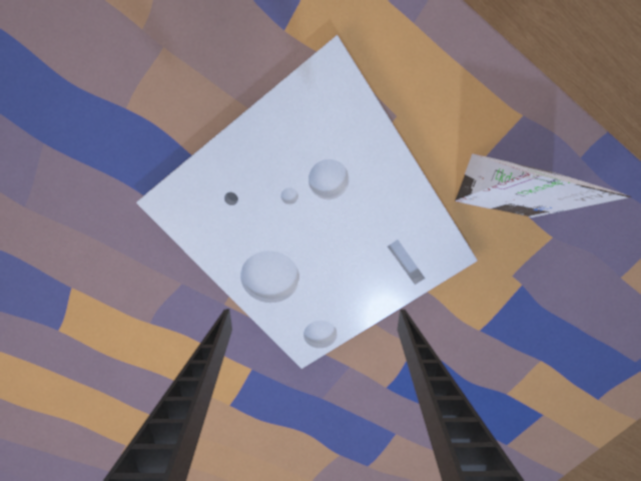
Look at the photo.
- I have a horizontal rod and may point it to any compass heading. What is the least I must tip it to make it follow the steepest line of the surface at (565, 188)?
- About 62°
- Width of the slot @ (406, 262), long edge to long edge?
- About 1 cm
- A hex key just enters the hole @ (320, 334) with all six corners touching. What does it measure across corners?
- About 3 cm
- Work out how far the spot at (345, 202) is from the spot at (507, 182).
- About 12 cm
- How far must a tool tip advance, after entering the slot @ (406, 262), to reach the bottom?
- About 1 cm
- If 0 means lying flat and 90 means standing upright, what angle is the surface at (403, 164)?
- About 0°
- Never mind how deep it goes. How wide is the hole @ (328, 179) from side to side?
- About 3 cm
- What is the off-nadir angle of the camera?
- About 23°
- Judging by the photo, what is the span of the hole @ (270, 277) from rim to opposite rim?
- About 5 cm
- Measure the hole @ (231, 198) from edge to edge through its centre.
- About 1 cm
